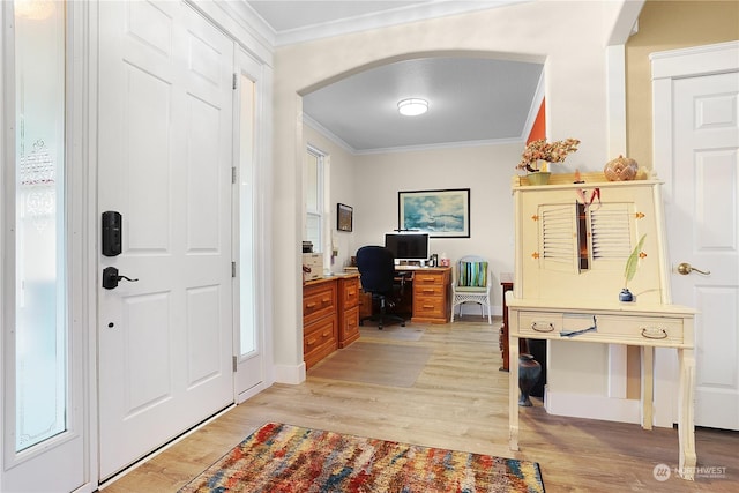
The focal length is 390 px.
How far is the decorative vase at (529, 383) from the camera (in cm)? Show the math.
Edges: (529, 354), (529, 406)
Real span ≈ 33.7 cm
Span in pixels = 406 - 354 = 52 px
Depth = focal length × real span / span in pixels = 390 × 33.7 / 52 = 252.8 cm
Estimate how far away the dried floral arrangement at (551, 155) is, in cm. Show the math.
Edges: (520, 159), (580, 144)
Real span ≈ 35.0 cm
Span in pixels = √((580 - 520)² + (159 - 144)²) = 62 px
Depth = focal length × real span / span in pixels = 390 × 35.0 / 62 = 220.2 cm
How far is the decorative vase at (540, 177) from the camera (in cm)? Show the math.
Edges: (526, 178), (550, 178)
Real span ≈ 13.8 cm
Span in pixels = 550 - 526 = 24 px
Depth = focal length × real span / span in pixels = 390 × 13.8 / 24 = 224.2 cm
